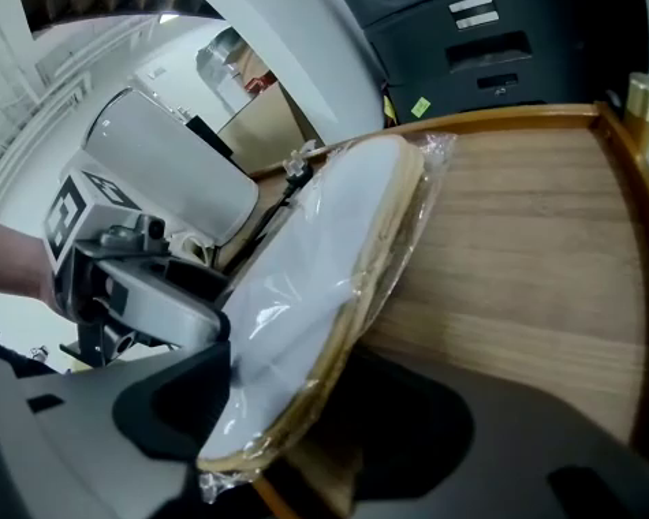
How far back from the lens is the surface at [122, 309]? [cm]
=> 9.1
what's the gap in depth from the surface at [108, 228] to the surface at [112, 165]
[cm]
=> 5.5
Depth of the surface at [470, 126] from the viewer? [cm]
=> 13.3
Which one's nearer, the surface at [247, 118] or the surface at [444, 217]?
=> surface at [444, 217]
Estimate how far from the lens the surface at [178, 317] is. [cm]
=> 9.4
